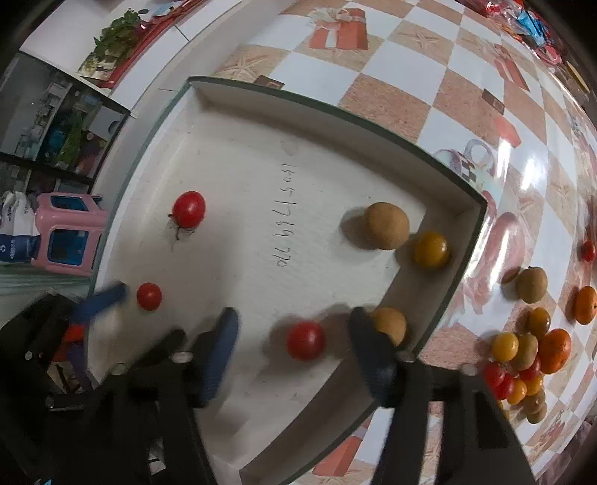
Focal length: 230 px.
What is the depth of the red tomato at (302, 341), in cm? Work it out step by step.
True size ~ 2.0 cm
Edges: (286, 341), (325, 341)
Size in pixels = 325 - 286 = 39 px
Distance from the camera = focal length * true size / size in pixels = 230 * 2.0 / 39 = 11.8 cm
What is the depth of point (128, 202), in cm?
13.6
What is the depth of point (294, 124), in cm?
13.1
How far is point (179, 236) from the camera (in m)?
0.15
